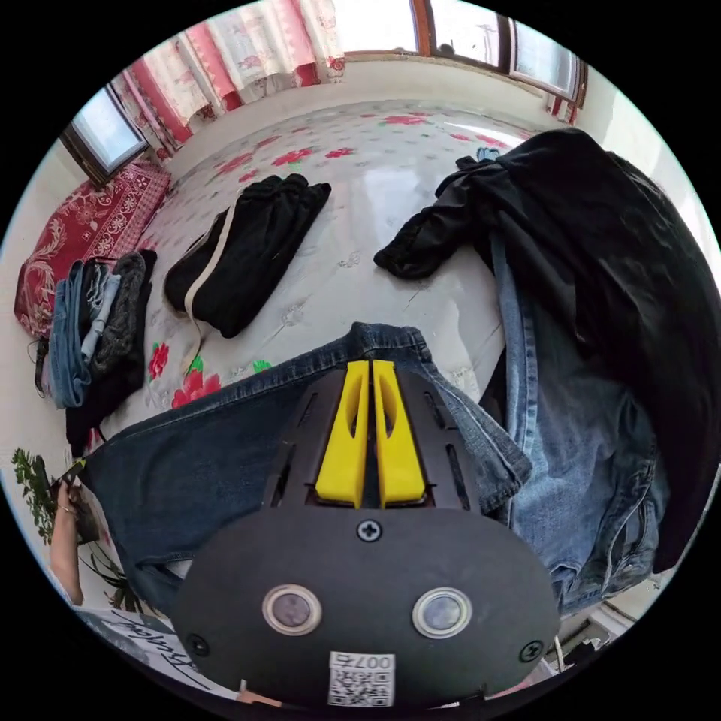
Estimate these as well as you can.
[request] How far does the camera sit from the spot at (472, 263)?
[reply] 29.9 cm
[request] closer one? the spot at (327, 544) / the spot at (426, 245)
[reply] the spot at (327, 544)
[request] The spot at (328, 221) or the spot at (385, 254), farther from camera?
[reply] the spot at (328, 221)
